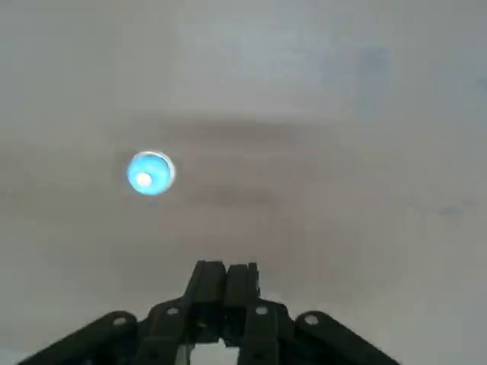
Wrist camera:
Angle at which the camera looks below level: 71 deg
